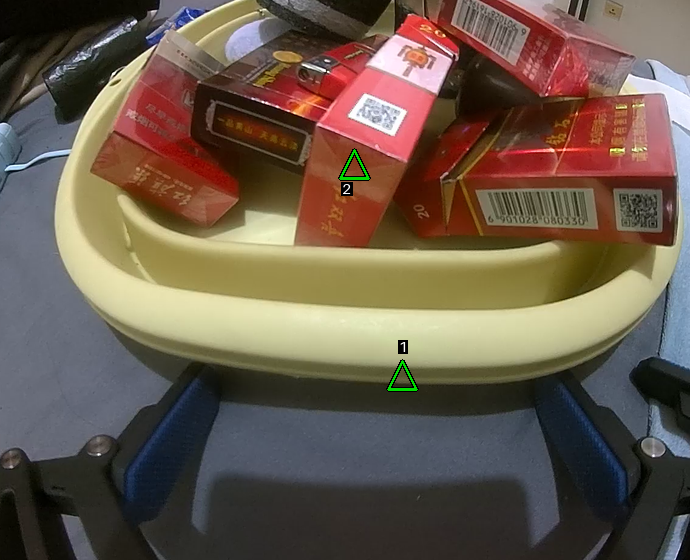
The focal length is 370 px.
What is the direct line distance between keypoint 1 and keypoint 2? 2 inches.
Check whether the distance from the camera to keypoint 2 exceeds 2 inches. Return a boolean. True
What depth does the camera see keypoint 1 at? 3 inches.
